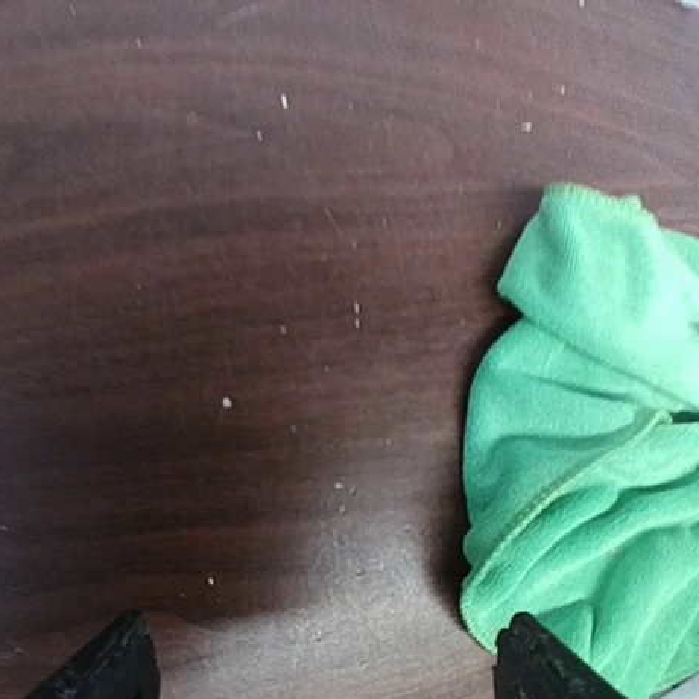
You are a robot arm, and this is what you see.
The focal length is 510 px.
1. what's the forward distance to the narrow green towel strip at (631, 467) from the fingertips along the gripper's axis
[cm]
9.0cm
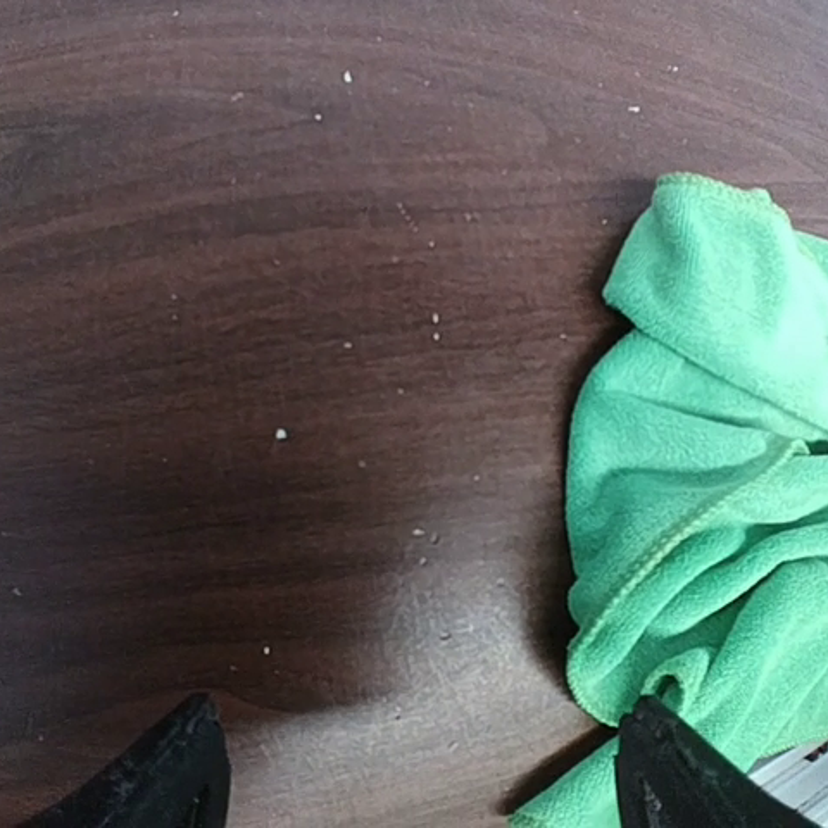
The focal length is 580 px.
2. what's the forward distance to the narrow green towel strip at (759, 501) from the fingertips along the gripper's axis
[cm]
8.8cm
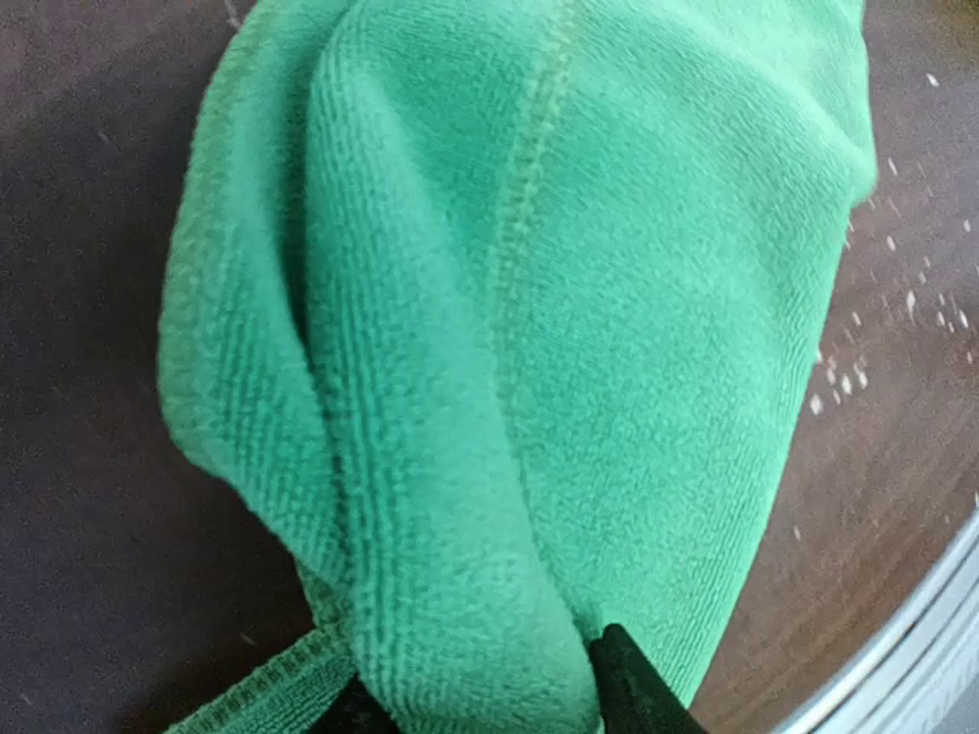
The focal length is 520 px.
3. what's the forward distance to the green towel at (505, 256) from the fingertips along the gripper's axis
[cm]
3.1cm
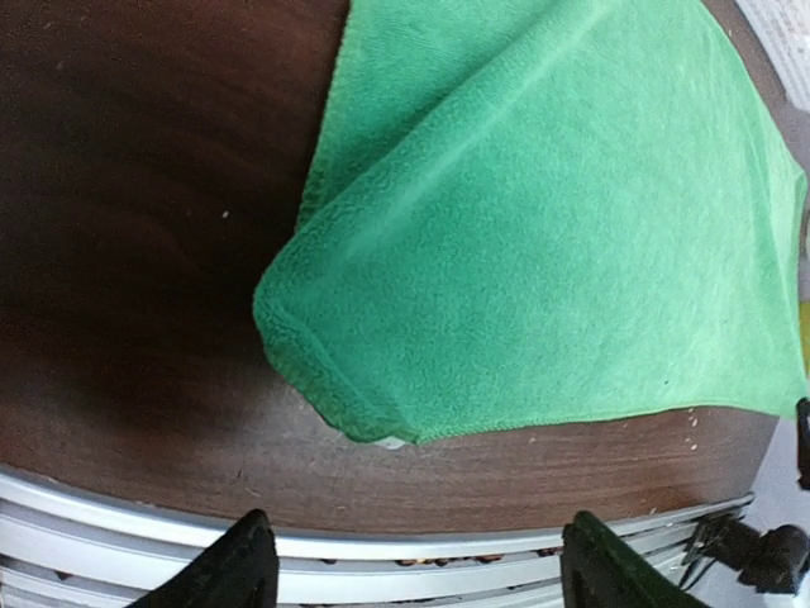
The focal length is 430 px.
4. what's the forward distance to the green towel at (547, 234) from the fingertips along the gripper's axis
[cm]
11.2cm
